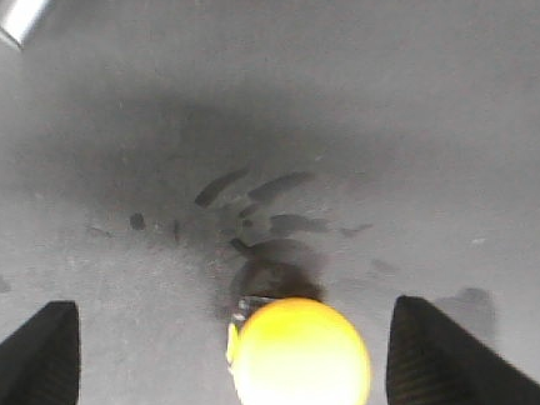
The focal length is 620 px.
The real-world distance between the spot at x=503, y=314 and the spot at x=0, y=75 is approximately 23.0 cm.
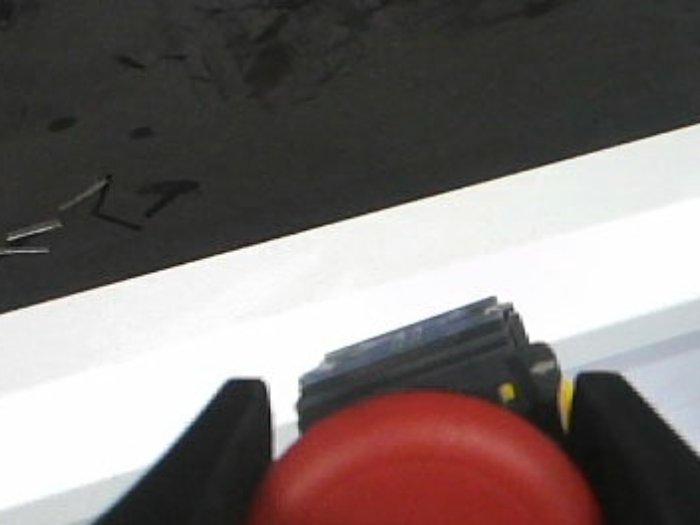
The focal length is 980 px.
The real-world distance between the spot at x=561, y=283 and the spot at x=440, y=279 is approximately 3.6 cm.
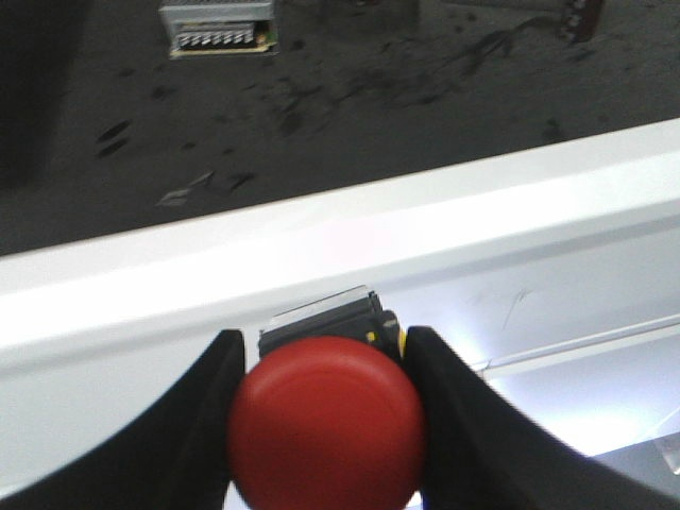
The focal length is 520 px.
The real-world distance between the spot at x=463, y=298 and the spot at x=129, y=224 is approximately 23.2 cm.
